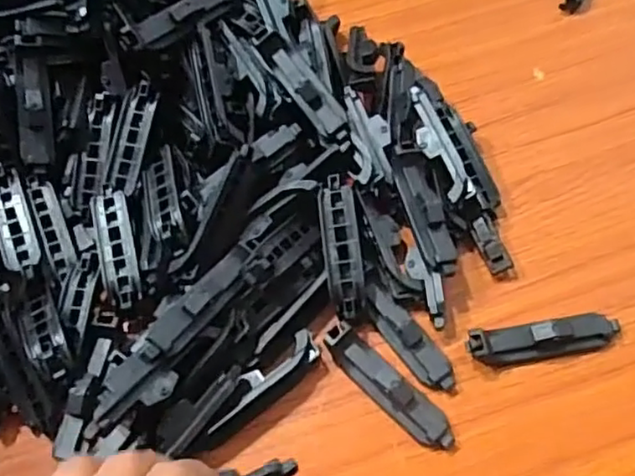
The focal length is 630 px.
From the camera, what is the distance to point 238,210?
0.33 meters

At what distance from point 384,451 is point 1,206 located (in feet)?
0.78

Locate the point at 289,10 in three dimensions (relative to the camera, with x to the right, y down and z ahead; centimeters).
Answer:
(-1.6, -13.2, 36.5)

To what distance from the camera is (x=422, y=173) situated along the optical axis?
34.0cm

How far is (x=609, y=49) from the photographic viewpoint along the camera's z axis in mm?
406

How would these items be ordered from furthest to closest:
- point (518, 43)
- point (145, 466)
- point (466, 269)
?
point (518, 43)
point (466, 269)
point (145, 466)

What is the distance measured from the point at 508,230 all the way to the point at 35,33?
283mm

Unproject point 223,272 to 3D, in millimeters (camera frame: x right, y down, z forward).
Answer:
(-46, 17, 307)

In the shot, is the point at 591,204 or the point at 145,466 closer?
the point at 145,466

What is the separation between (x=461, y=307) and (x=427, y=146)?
0.09m

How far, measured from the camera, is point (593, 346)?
1.002ft

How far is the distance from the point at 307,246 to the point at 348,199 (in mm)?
32

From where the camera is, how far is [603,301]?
1.065ft

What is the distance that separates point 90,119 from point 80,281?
97 mm

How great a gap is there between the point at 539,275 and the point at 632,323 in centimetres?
5.0

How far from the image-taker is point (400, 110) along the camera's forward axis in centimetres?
37.0

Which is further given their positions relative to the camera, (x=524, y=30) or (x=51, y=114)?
(x=524, y=30)

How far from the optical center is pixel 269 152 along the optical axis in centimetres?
34.1

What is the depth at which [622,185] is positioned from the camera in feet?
1.18

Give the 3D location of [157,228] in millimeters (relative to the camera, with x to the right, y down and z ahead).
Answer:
(-81, -5, 321)

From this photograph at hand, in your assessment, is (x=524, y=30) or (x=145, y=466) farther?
(x=524, y=30)

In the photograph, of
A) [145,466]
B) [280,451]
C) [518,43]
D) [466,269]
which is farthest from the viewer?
[518,43]

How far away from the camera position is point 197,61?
0.35 m
